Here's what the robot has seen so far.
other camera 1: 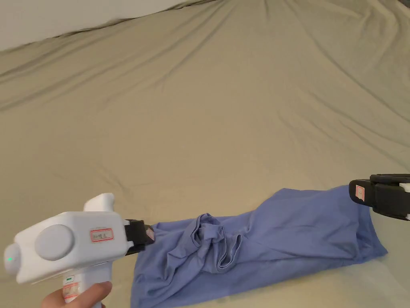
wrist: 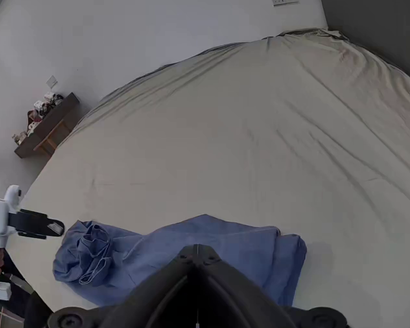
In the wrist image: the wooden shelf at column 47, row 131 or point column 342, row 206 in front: point column 342, row 206
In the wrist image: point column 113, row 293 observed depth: 0.217 metres
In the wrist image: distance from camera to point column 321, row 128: 0.336 metres
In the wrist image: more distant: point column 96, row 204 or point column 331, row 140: point column 96, row 204
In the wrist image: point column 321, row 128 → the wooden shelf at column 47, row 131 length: 1.884 metres
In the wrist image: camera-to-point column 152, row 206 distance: 0.360 metres
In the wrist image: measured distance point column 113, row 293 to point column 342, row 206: 0.376 metres
